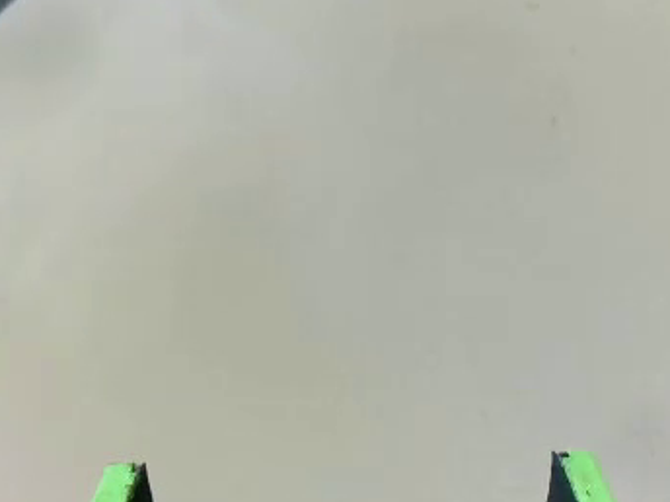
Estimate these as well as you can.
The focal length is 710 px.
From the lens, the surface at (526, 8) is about 0.389 m away.
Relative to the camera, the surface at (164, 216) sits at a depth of 0.432 m.
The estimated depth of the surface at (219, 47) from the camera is 0.513 m.
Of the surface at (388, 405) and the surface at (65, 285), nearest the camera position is the surface at (388, 405).
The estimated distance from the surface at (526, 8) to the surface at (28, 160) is 0.416 m.
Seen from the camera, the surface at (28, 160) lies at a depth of 0.563 m.
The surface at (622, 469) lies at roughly 0.235 m from the camera.
